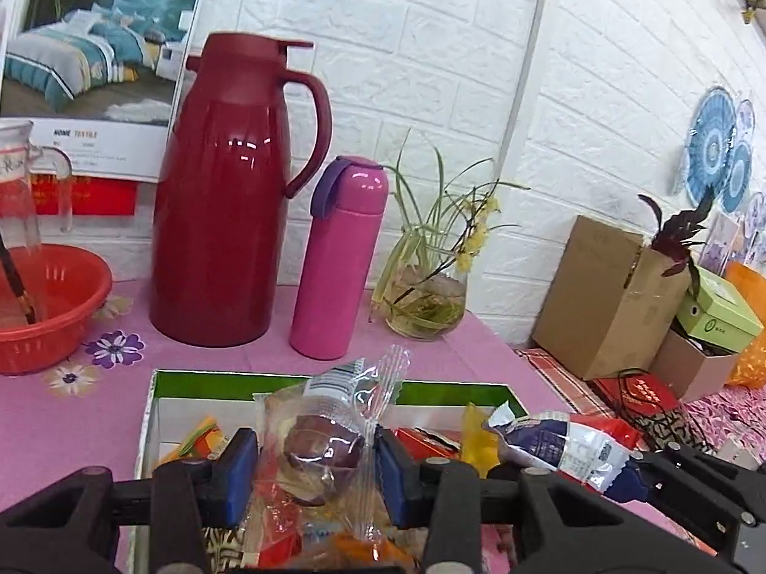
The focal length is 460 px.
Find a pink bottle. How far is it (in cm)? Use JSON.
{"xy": [338, 257], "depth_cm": 40.8}
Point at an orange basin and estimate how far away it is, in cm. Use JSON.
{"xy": [14, 351], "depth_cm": 31.7}
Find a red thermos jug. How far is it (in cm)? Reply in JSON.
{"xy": [231, 196], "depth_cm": 39.0}
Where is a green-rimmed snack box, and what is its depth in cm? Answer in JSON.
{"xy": [219, 384], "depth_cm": 30.0}
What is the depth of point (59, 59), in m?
0.340
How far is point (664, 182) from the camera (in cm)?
70.1
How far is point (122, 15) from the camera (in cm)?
33.8
